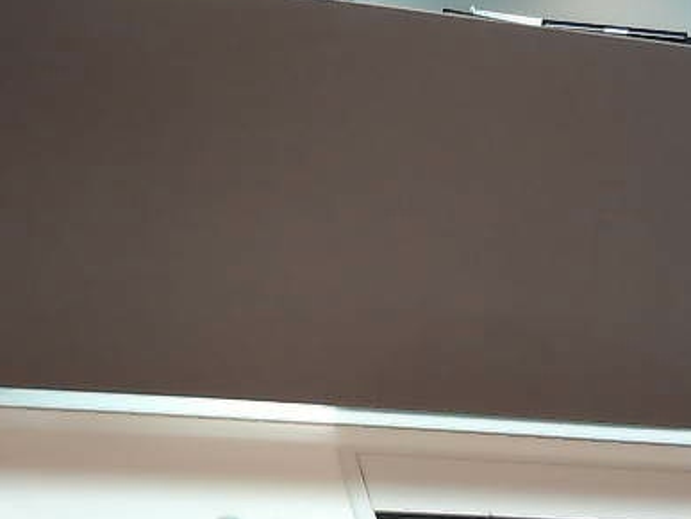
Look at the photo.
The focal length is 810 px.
[request] The point at x=561, y=364 or the point at x=231, y=498: which one is nearer the camera? Format: JSON
[reply] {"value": "point at x=231, y=498"}
[request] Give me the depth of the point at x=577, y=213. Measure in mm. No need to be exact. Format: JSON
[reply] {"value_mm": 639}
[request] What distance separates the point at x=340, y=270 from the camera in mm? No need to be exact. Format: JSON
[reply] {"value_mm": 629}
[request] the depth at the point at x=466, y=323 in mm? No need to be exact. Format: JSON
[reply] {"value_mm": 660}
